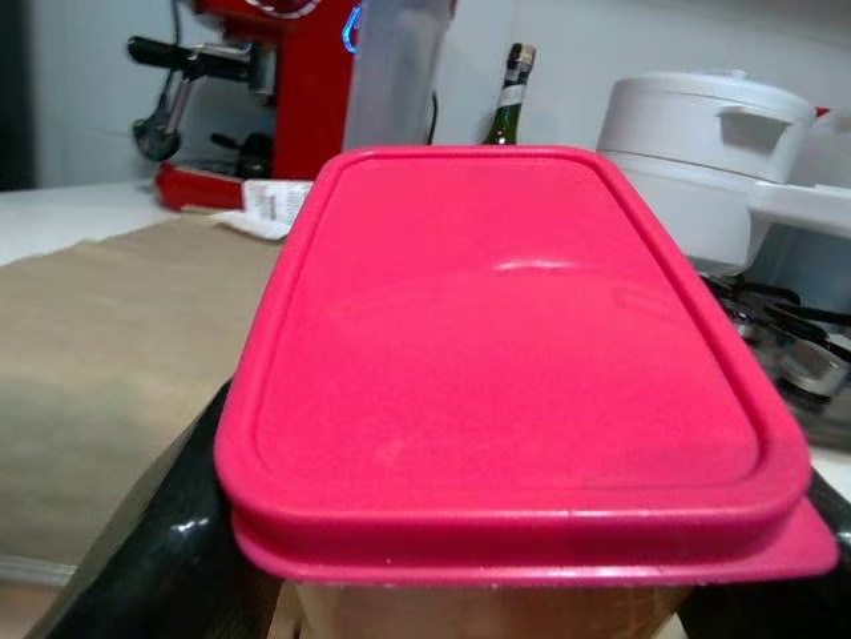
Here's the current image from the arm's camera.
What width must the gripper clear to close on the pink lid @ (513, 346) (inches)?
I'd estimate 2.4 in.
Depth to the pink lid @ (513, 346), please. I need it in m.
The camera is 0.066 m from the pink lid @ (513, 346).
